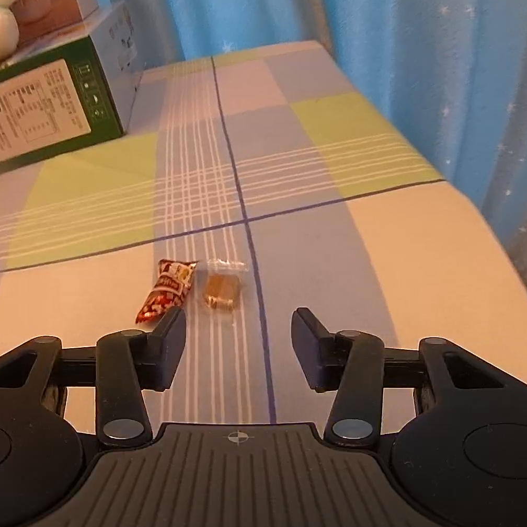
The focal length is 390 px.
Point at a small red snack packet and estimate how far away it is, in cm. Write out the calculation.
Pixel: (173, 284)
Edge pixels: (156, 319), (180, 261)
Size in the image = √((180 - 156)² + (319 - 261)²) = 63 px
Actual size ≈ 4.1 cm
Distance = focal length · actual size / size in the image = 390 · 4.1 / 63 = 25.4 cm
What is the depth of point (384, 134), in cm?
34.7
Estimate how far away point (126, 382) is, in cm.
7.2
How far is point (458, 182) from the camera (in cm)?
76.3
